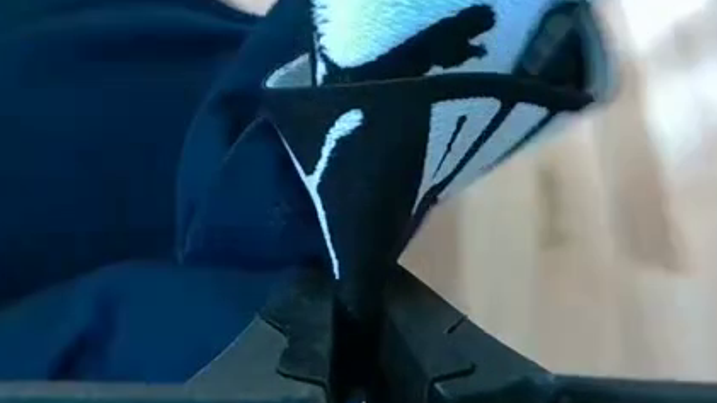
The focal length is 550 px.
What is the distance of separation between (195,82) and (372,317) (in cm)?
19.0

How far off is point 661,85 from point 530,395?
0.39m

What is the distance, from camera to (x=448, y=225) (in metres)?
0.27

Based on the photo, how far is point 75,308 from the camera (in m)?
0.18

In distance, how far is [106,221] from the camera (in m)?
0.20

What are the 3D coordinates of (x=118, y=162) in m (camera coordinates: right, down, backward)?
(-0.098, -0.016, -0.214)

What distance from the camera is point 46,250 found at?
0.630 ft

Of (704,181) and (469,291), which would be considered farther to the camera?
(704,181)

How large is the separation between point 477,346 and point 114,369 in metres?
0.15

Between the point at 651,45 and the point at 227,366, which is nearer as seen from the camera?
the point at 227,366

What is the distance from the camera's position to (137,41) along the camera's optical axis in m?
0.24

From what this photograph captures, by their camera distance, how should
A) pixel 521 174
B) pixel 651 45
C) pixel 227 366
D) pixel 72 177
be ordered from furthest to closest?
pixel 651 45
pixel 521 174
pixel 72 177
pixel 227 366

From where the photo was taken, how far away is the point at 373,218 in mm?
81

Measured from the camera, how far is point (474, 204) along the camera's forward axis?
0.916ft

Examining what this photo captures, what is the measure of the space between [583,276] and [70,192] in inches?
9.46

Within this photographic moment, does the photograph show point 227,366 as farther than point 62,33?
No

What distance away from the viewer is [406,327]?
0.07 meters

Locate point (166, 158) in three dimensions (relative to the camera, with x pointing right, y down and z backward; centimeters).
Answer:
(-8.0, -1.8, -22.2)

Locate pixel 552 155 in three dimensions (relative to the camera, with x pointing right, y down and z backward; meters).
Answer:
(0.105, -0.025, -0.313)

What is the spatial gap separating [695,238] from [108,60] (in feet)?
1.06

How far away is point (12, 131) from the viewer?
0.20 metres

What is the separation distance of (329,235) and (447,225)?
19.1 centimetres

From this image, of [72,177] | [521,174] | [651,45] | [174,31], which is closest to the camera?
[72,177]
